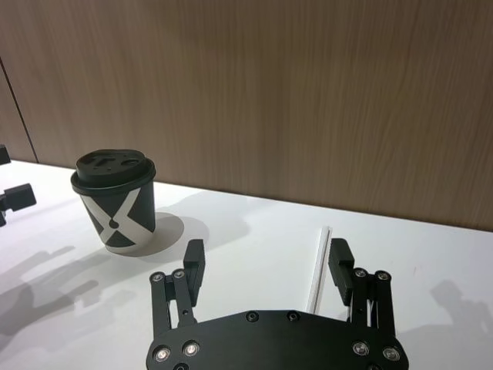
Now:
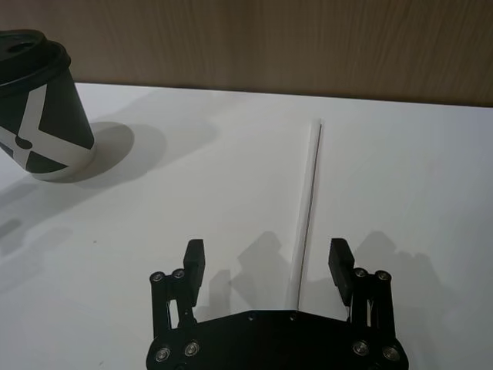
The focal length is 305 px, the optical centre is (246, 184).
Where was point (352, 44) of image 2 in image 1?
[353, 173]
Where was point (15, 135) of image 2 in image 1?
[111, 218]
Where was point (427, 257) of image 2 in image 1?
[405, 340]
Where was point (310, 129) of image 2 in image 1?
[320, 233]
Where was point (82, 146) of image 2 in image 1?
[149, 229]
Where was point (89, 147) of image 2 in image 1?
[152, 231]
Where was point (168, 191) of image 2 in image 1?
[208, 271]
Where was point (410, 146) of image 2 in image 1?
[399, 254]
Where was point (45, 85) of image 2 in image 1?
[139, 188]
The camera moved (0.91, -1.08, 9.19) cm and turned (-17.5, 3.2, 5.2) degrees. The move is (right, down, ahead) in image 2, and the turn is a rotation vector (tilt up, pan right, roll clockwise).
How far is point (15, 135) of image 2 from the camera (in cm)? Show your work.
Match in image 1: (111, 218)
Lens distortion: small
Corrected for the turn = (111, 218) rotated by (17.5, -3.2, -5.2) degrees = (88, 137)
Disparity in x = 88 − 15 = 73 px
Pixels from centre = 88 − 246 = -158 px
Depth = (focal length × move right − pixels from centre × move ahead) / disparity = (305 × 0.91 − (-158) × 9.19) / 73 = (277.55 − (-1452.02)) / 73 = 1729.57 / 73 = 23.7 cm
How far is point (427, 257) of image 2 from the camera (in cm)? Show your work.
Match in image 1: (405, 340)
Lens distortion: small
Corrected for the turn = (405, 340) rotated by (17.5, -3.2, -5.2) degrees = (379, 221)
Disparity in x = 379 − 427 = -48 px
Pixels from centre = 379 − 246 = 133 px
Depth = (focal length × move right − pixels from centre × move ahead) / disparity = (305 × 0.91 − 133 × 9.19) / (-48) = (277.55 − 1222.27) / (-48) = -944.72 / (-48) = 19.7 cm
